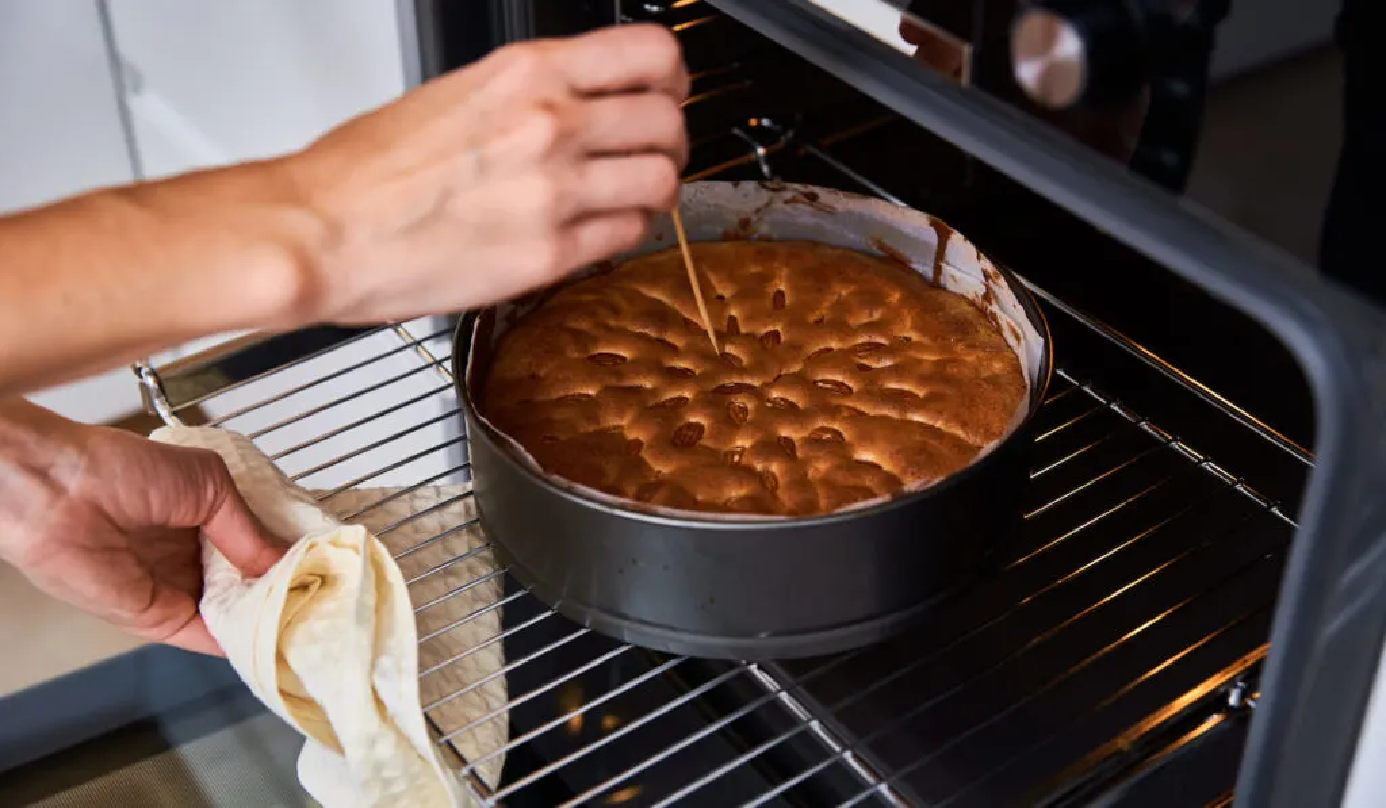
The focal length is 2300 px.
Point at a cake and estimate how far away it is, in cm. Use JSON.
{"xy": [769, 391], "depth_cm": 105.1}
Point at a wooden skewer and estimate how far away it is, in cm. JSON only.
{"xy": [695, 280], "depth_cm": 105.6}
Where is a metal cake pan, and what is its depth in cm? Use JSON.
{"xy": [761, 558], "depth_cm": 92.4}
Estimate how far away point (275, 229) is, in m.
0.839
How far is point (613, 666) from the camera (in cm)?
106.1
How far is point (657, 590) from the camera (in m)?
0.949
